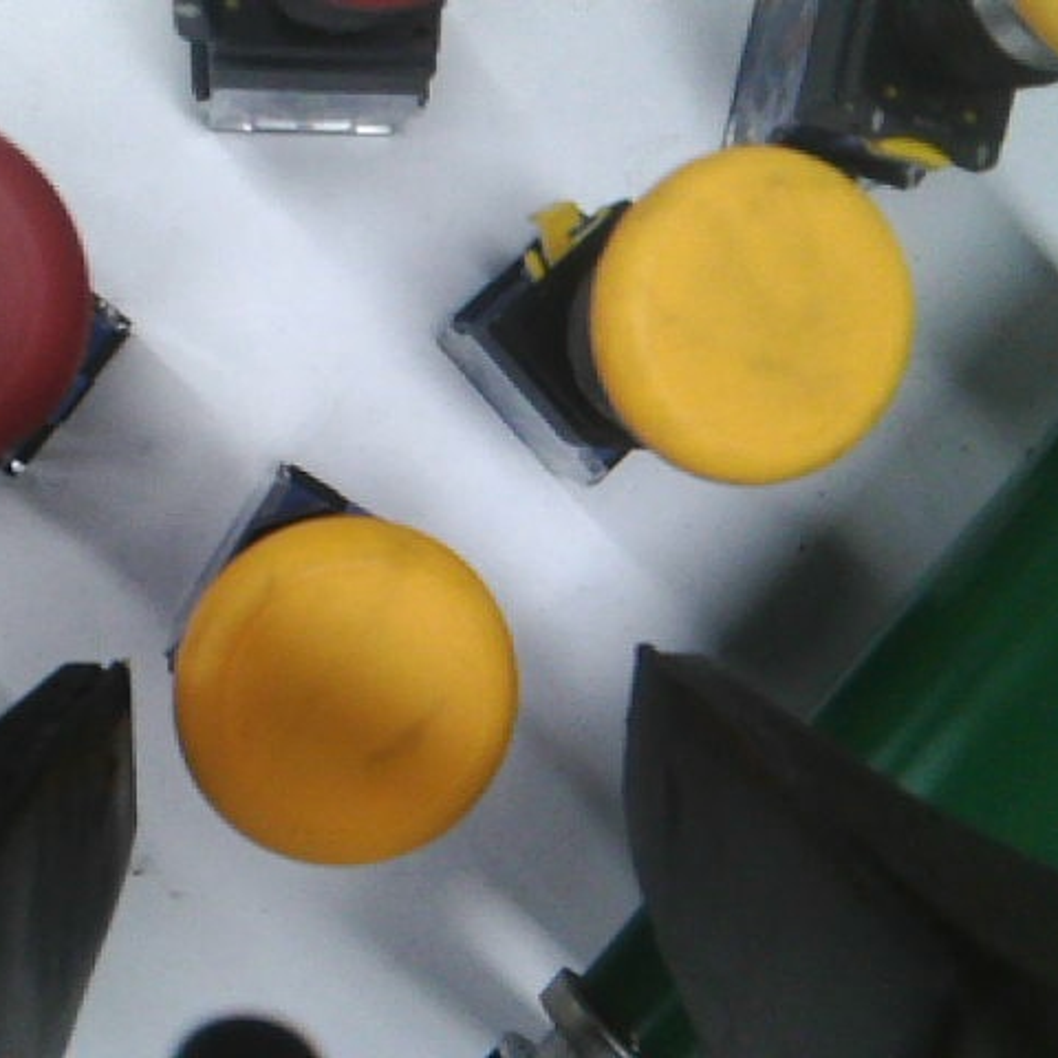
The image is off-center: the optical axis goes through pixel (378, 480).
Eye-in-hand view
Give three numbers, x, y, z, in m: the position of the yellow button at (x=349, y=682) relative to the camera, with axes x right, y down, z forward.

(-0.003, 0.022, 0.117)

